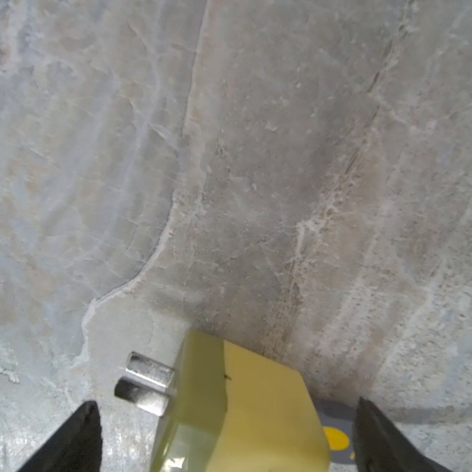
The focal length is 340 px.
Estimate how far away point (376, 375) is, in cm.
13.2
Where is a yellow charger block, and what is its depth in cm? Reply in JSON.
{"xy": [241, 451], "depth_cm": 9.0}
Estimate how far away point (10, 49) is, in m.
0.12
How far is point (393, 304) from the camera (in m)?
0.13
